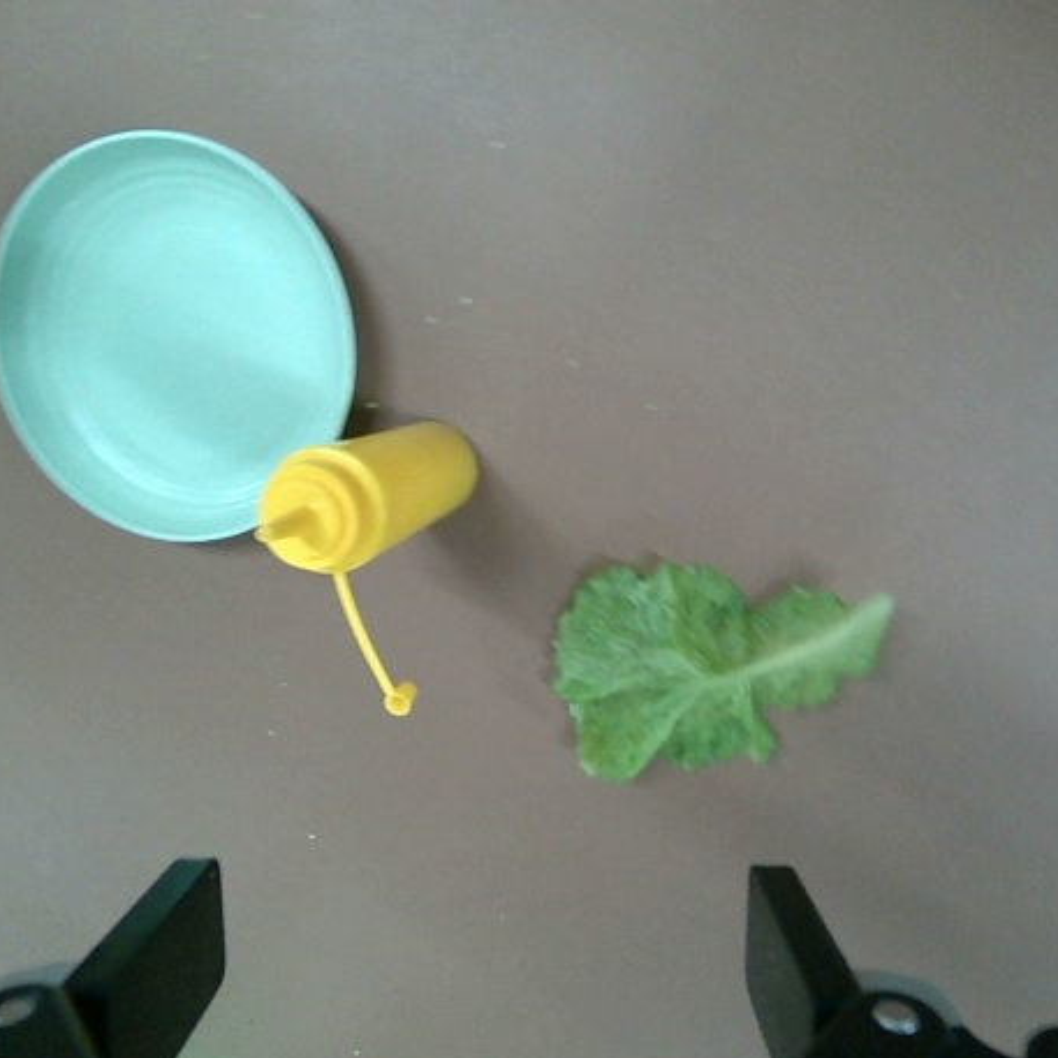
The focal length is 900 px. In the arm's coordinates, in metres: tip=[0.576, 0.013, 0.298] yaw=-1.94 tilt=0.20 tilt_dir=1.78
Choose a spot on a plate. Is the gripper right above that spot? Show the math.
Plate: pixel (172, 334)
Where the gripper would land: (624, 546)
Gap right in the picture ≈ -0.235 m
Gap up in the picture ≈ 0.108 m
Picture right, in the arm's axes = (cos(yaw), sin(yaw)) = (cos(-1.94), sin(-1.94)) = (-0.361, -0.933)
Picture up, in the arm's axes = (-sin(yaw), cos(yaw)) = (0.933, -0.361)
Move = gap right × picture right + gap up × picture up = -0.235 × (-0.361, -0.933) + 0.108 × (0.933, -0.361) = (0.186, 0.180) m
Target = tip + move = (0.576, 0.013) + (0.186, 0.180) = (0.762, 0.193) m
Length of the move = √(0.186² + 0.180²) = 0.259 m
Lined up (within 0.02 m)? 0.259 ≥ 0.02, so no
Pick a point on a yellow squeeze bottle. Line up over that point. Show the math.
Yellow squeeze bottle: pixel (348, 498)
Where the gripper would land: (624, 546)
Gap right in the picture ≈ -0.085 m
Gap up in the picture ≈ 0.046 m
Picture right, in the arm's axes = (cos(yaw), sin(yaw)) = (cos(-1.94), sin(-1.94)) = (-0.361, -0.933)
Picture up, in the arm's axes = (-sin(yaw), cos(yaw)) = (0.933, -0.361)
Move = gap right × picture right + gap up × picture up = -0.085 × (-0.361, -0.933) + 0.046 × (0.933, -0.361) = (0.074, 0.063) m
Target = tip + move = (0.576, 0.013) + (0.074, 0.063) = (0.650, 0.076) m
Length of the move = √(0.074² + 0.063²) = 0.097 m
Lined up to begin with (within 0.02 m)? 0.097 ≥ 0.02, so no
